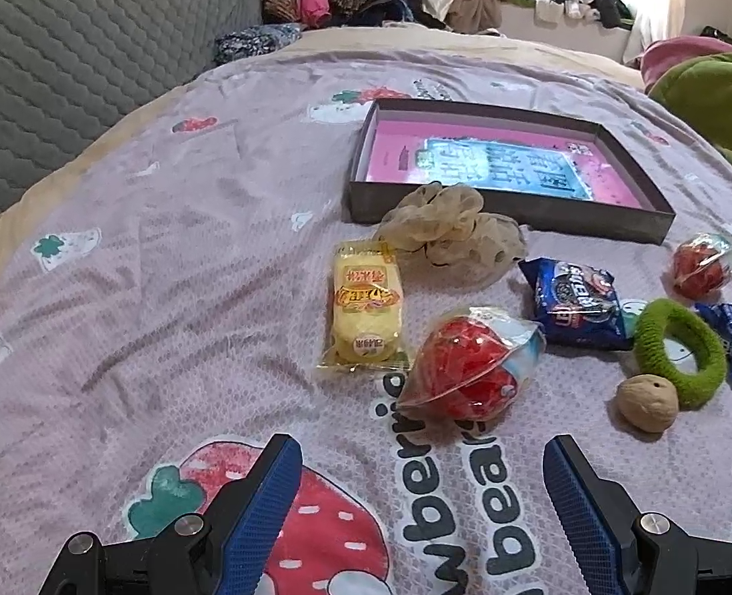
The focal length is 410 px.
**what depth is pixel column 614, row 419 at
I need it in mm.**
170

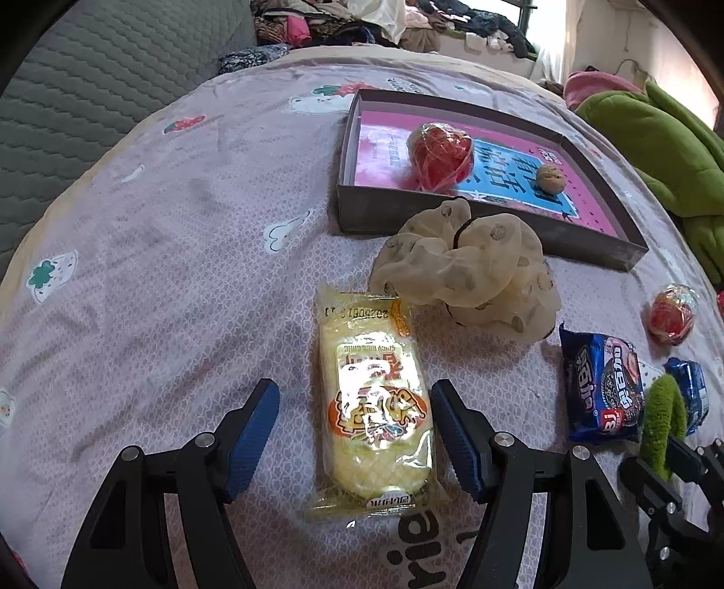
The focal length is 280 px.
**what depth is pixel column 399, row 393 at
I need it in mm.**
97

